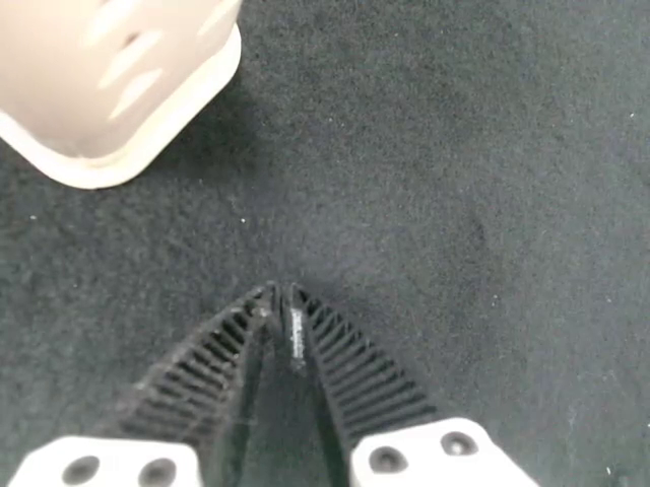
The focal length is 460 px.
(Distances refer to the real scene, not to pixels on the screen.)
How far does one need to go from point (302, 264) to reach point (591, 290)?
0.402ft

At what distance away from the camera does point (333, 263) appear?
0.495ft

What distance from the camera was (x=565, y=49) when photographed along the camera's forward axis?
0.642 feet

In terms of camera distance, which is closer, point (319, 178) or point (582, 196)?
point (319, 178)

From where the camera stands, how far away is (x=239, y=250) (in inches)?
5.55

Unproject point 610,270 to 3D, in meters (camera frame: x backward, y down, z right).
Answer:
(-0.192, 0.015, 0.120)

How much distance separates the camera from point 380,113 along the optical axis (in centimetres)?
16.3

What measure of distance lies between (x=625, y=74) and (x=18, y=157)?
238mm

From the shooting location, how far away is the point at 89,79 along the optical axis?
0.265ft

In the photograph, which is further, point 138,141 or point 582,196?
point 582,196

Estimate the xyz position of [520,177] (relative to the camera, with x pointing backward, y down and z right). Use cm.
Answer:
(-18.1, -2.3, 7.8)

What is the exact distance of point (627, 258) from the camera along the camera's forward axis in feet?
0.64

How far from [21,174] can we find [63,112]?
5.0 centimetres

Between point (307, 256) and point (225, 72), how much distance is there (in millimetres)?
63

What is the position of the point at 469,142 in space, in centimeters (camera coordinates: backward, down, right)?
(-17.4, -3.5, 5.7)

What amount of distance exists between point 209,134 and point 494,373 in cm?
12.9

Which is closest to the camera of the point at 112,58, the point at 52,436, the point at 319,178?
the point at 112,58

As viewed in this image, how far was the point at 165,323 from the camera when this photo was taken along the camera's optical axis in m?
0.13

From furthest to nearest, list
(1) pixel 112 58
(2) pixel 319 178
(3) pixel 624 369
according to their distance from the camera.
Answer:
(3) pixel 624 369
(2) pixel 319 178
(1) pixel 112 58

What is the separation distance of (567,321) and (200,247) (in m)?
0.14

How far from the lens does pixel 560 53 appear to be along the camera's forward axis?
0.19 meters

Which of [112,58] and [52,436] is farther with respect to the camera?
[52,436]

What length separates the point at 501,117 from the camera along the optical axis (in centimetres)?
18.1
